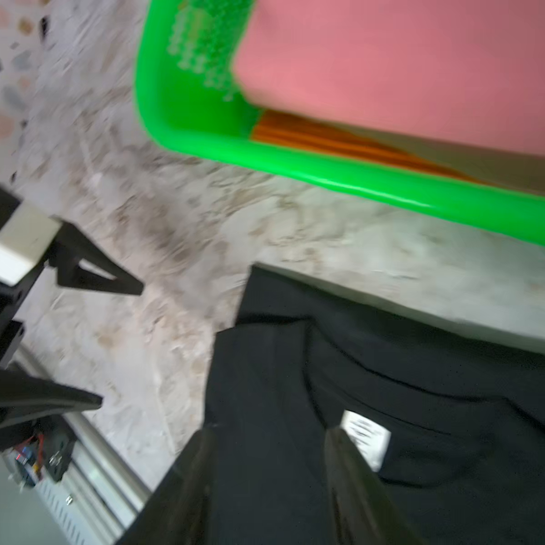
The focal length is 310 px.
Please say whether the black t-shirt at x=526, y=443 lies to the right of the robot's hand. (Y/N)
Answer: Y
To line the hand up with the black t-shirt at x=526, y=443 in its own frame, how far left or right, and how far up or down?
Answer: 14.1 centimetres to the right; 6.8 centimetres down
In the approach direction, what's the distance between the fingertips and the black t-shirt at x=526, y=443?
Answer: 5.0 centimetres
